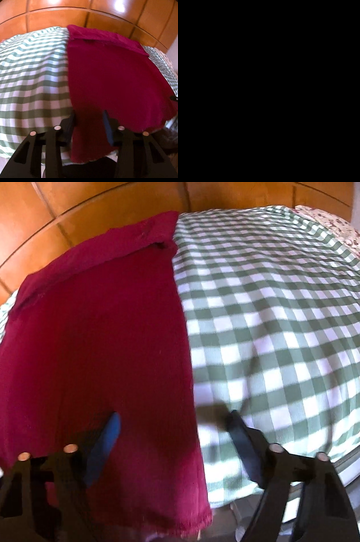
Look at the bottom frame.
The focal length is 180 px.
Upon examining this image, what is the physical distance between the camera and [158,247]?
0.24 meters

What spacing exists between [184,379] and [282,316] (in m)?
0.11

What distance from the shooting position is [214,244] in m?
0.24

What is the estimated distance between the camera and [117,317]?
6.57 inches

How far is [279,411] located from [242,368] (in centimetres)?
4.4

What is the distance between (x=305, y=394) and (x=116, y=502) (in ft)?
0.53

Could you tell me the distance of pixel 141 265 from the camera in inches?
8.26

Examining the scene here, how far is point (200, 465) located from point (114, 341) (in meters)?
0.12

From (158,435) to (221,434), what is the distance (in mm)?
44

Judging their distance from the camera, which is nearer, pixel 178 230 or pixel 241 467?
pixel 241 467

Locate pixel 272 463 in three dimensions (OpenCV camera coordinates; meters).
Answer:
(0.043, 0.046, 0.063)

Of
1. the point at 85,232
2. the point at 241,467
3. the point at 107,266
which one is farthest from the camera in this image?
the point at 85,232

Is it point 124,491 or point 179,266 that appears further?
point 179,266

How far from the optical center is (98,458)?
7.5 cm

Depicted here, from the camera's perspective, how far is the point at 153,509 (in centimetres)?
8.9

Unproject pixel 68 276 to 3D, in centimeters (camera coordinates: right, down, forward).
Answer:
(-20.5, -16.3, 25.4)

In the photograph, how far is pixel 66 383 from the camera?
13.9 centimetres

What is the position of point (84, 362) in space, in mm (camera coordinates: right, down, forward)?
(-89, 0, 147)

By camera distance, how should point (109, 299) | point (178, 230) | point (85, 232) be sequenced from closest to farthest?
point (109, 299), point (178, 230), point (85, 232)

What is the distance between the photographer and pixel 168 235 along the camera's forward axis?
0.24 m

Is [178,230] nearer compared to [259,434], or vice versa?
[259,434]

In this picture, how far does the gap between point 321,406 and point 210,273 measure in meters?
0.18

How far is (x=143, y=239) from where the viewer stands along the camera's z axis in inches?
9.45
